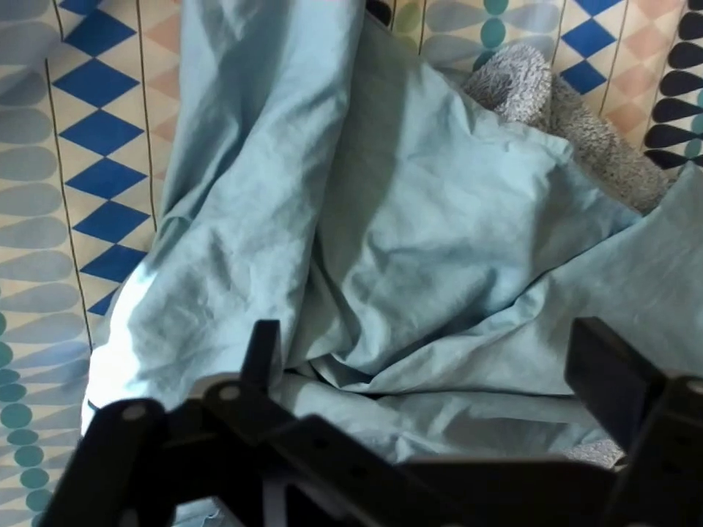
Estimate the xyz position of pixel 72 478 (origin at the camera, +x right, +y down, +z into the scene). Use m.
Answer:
(-0.046, 0.036, 0.087)

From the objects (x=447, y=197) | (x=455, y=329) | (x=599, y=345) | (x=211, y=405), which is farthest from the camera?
(x=455, y=329)

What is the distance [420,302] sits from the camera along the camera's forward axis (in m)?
0.325

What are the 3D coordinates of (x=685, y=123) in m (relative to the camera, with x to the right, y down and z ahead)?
(0.241, -0.101, 0.401)

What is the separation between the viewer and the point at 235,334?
0.972ft

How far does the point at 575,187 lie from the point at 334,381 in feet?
0.585

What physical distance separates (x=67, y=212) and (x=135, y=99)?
7.3 cm

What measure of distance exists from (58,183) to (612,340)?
0.903ft

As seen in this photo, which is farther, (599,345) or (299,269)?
(299,269)

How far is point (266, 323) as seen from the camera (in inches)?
5.85

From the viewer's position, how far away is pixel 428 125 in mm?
303

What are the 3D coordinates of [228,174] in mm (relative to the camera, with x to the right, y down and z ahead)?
(-64, -46, 277)

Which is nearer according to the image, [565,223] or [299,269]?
[299,269]

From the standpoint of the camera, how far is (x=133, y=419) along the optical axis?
10.1 centimetres

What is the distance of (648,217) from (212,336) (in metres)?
0.280

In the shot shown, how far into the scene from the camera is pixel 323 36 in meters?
0.256

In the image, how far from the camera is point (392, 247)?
0.314 m

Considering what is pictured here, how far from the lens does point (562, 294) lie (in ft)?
1.140

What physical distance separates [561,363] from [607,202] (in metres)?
0.106

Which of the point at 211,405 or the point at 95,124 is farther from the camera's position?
the point at 95,124

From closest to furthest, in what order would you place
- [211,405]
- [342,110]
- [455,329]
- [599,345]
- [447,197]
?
[211,405]
[599,345]
[342,110]
[447,197]
[455,329]

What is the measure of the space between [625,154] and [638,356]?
26.3 centimetres

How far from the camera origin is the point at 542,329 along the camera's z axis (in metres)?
0.342
